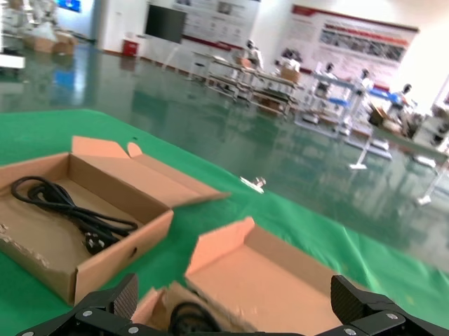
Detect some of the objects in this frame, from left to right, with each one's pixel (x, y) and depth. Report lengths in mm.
1. black power cable: [48, 195]; 442 mm
2. open cardboard box: [99, 176]; 484 mm
3. red box: [130, 47]; 5896 mm
4. open cardboard box: [154, 311]; 314 mm
5. black monitor screen: [164, 23]; 5601 mm
6. black power cable: [187, 317]; 300 mm
7. wall poster: [222, 24]; 5311 mm
8. open cardboard box: [244, 271]; 410 mm
9. white robot: [250, 52]; 4867 mm
10. open cardboard box: [294, 76]; 4443 mm
11. wall poster: [353, 44]; 4421 mm
12. white robot: [395, 110]; 3773 mm
13. white workbench: [422, 149]; 2407 mm

